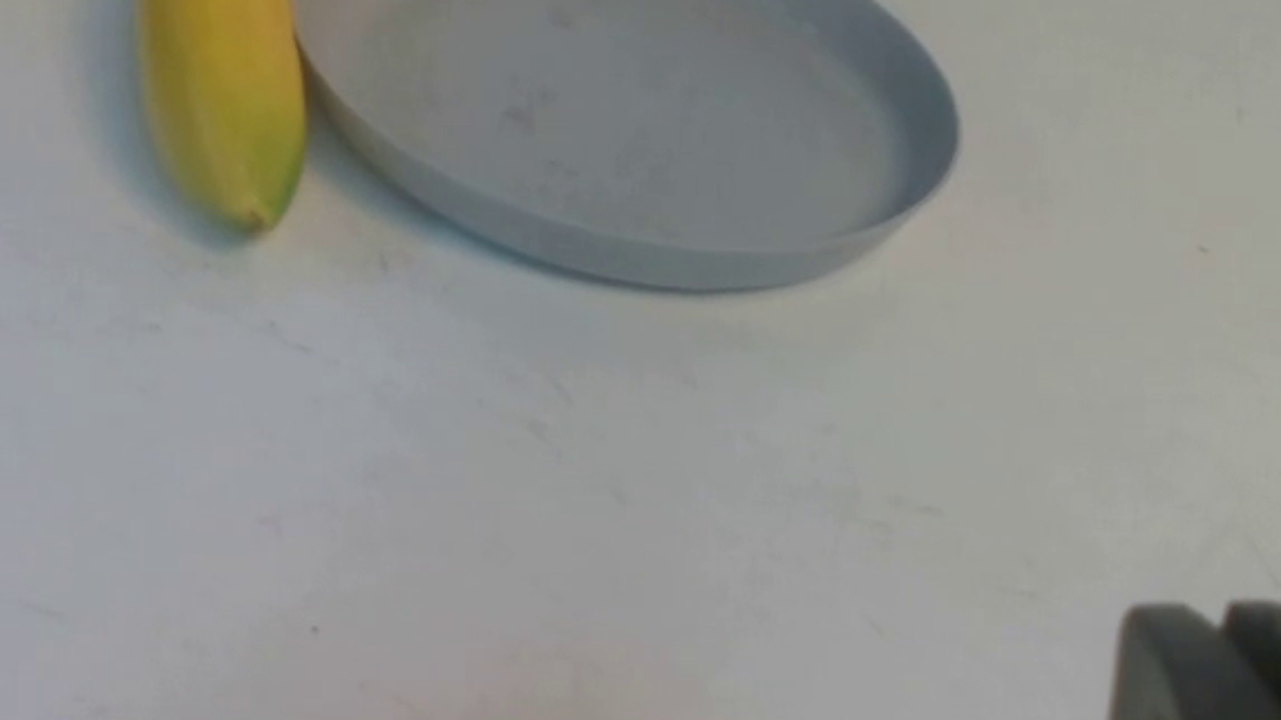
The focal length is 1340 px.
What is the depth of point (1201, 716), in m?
0.094
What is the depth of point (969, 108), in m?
0.411
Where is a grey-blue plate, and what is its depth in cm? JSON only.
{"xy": [633, 92], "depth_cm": 35.8}
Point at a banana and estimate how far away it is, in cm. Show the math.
Pixel: (220, 70)
Opposite edges: (138, 10), (299, 57)
Apparent size = √((299 - 138)² + (57 - 10)²) = 168 px
Real size ≈ 3.7 cm
Depth = focal length · real size / apparent size = 1340 · 3.7 / 168 = 29.5 cm
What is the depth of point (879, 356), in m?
0.315
